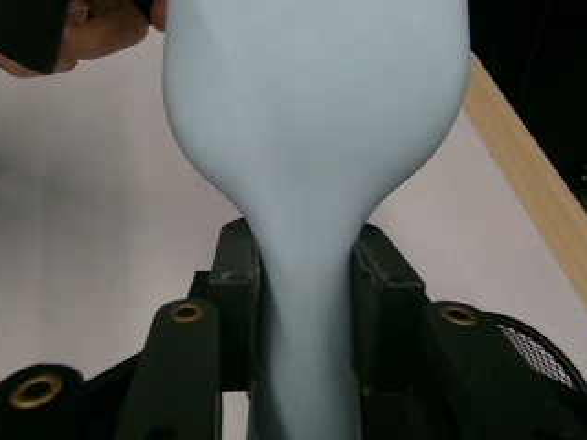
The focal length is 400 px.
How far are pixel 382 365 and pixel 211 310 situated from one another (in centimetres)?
3.4

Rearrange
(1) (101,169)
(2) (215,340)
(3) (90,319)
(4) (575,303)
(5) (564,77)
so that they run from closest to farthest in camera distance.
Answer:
(2) (215,340) < (3) (90,319) < (1) (101,169) < (4) (575,303) < (5) (564,77)

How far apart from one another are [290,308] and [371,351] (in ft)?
0.058

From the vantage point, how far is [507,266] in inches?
13.95

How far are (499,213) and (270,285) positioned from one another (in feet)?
1.165

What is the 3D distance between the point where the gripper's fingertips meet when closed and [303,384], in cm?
4.0

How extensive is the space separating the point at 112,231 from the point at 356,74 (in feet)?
0.855

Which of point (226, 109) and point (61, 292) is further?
point (61, 292)

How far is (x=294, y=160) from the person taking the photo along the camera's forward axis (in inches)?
2.95

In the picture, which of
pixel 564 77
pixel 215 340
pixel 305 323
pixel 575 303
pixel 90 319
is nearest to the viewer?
pixel 215 340

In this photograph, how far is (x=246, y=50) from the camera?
0.072m

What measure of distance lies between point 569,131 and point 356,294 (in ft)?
4.649

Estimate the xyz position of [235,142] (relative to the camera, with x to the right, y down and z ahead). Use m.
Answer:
(-0.011, -0.015, 0.074)

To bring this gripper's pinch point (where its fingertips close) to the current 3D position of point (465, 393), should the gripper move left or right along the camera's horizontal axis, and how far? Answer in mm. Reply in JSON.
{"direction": "right", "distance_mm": 24}

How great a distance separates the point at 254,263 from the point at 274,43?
42mm

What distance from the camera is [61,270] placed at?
26.3 centimetres

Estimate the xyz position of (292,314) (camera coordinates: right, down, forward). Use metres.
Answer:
(0.000, 0.020, 0.083)

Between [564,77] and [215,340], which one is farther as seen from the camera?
[564,77]

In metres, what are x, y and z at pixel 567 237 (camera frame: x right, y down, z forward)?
(0.268, 0.017, 0.415)

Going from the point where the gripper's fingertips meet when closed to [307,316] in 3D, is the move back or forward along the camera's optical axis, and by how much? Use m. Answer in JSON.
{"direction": "back", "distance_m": 0.030}

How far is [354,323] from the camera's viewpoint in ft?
0.280

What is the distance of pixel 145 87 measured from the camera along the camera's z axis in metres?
0.361

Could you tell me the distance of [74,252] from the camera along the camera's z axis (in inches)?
10.67

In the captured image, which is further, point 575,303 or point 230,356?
point 575,303

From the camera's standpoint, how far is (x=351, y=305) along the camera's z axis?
0.087 meters

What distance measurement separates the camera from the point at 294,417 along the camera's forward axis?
84 mm

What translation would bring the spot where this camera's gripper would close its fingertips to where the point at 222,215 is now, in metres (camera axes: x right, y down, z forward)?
(-0.055, -0.010, 0.202)
